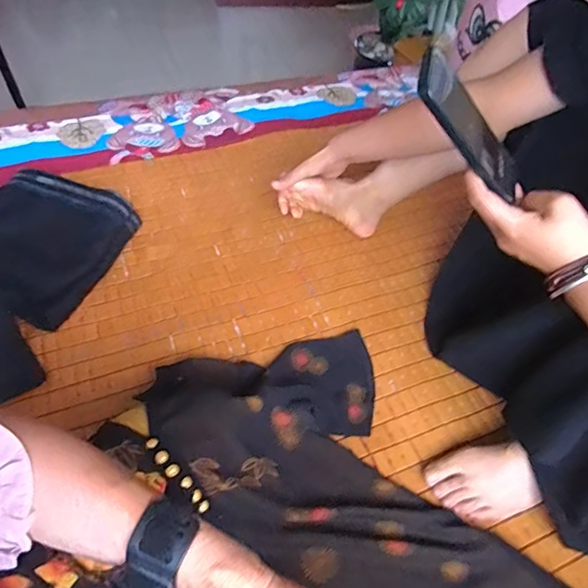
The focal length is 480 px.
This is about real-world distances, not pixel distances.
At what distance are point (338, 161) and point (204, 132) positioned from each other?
436mm

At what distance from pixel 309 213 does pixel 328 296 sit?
0.671ft

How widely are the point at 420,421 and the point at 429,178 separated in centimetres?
40.8

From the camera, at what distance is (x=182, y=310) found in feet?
2.604

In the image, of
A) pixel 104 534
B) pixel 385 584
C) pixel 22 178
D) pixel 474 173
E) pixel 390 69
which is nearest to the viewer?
pixel 104 534

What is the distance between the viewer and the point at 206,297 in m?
0.812

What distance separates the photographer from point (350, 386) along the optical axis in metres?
0.714

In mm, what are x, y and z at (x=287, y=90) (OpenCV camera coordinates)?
(-16, -527, 1267)

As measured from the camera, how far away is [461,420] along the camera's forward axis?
699mm

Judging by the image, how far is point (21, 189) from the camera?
2.780 ft

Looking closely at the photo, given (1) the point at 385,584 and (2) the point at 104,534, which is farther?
(1) the point at 385,584

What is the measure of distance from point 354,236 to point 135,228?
1.341 ft

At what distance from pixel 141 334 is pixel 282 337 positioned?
21.9 cm

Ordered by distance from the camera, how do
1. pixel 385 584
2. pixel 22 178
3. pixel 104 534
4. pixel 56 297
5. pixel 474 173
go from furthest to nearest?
pixel 22 178, pixel 56 297, pixel 385 584, pixel 474 173, pixel 104 534

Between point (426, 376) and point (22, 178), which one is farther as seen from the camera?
point (22, 178)

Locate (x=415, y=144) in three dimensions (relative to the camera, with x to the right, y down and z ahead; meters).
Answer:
(0.190, -0.234, 0.759)

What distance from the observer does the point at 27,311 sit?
735 millimetres

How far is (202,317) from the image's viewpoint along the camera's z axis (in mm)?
785

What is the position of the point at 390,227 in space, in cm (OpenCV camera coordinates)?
(19.0, -13.1, 94.9)

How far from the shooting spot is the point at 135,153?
1.052 meters

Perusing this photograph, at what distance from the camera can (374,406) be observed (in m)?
0.698

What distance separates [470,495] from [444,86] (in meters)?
0.477

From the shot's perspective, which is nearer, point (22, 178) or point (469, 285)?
point (469, 285)
